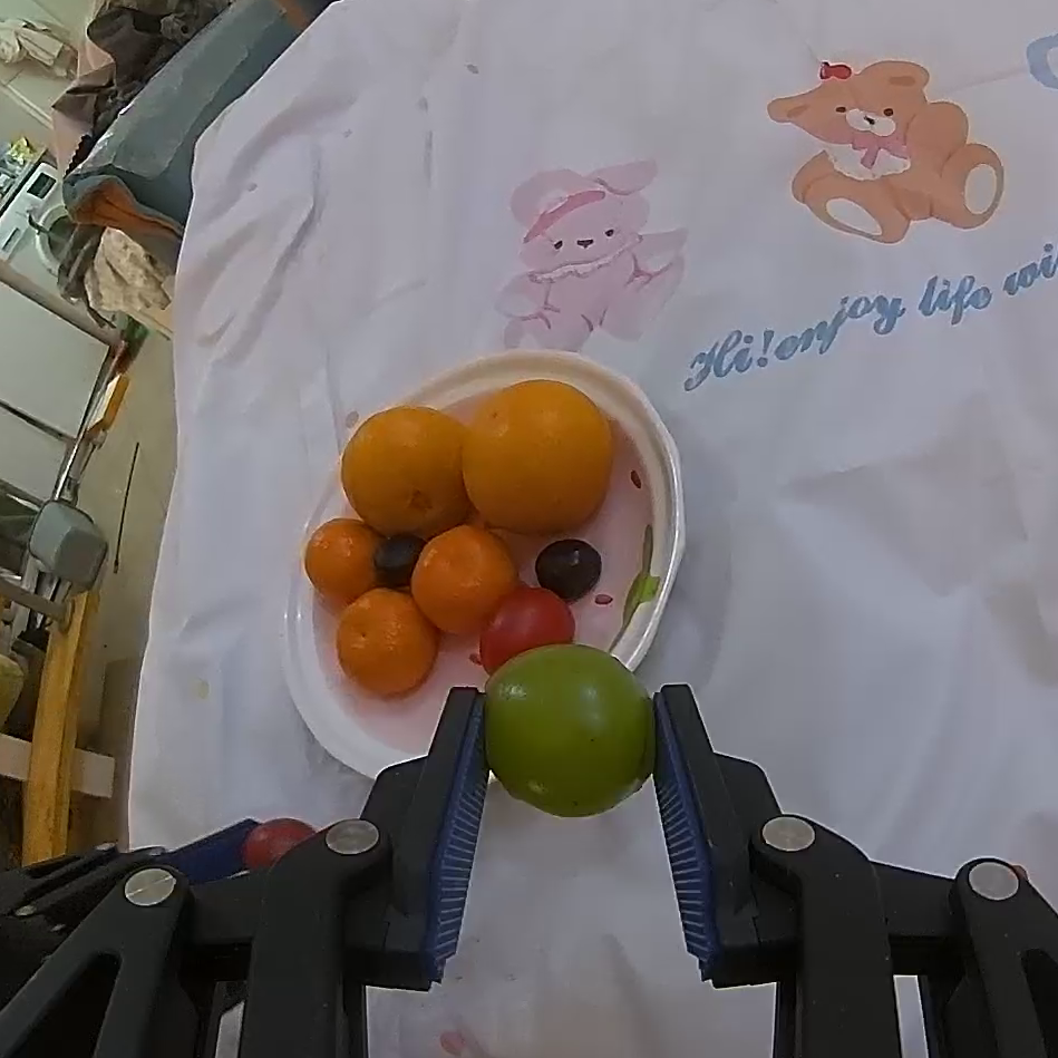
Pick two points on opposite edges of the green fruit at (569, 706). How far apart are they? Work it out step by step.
Real span ≈ 3.1 cm
Endpoints: (569, 643), (569, 817)
Apparent span = 817 - 643 = 174 px
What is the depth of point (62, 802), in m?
1.070
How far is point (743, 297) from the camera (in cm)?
27.7
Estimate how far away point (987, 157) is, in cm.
23.7
